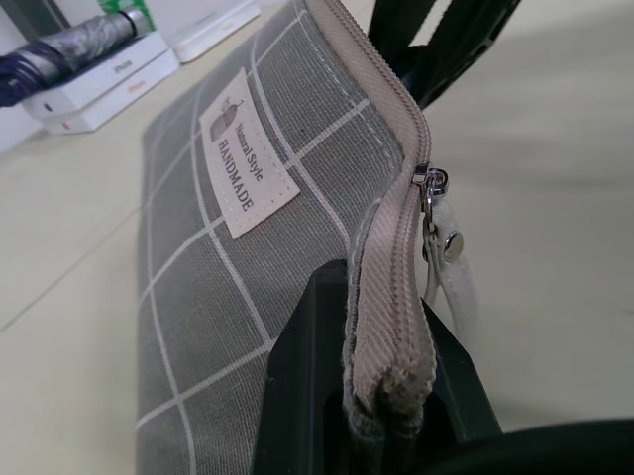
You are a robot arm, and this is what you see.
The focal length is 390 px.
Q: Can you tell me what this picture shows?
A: A gray zippered fabric pouch with a white grid pattern is held between dark gripper fingers above a pale surface, with white boxes and other items in the background.
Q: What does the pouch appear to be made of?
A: It looks like it is made of woven fabric.
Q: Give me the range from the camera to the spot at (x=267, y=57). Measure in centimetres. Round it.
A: 13 cm.
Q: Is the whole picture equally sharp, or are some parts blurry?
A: The nearby item is fairly clear, while the background is blurrier.
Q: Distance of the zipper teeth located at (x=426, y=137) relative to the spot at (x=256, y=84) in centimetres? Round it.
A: 7 cm.
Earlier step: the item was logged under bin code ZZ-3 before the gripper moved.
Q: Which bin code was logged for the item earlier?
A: Bin code ZZ-3
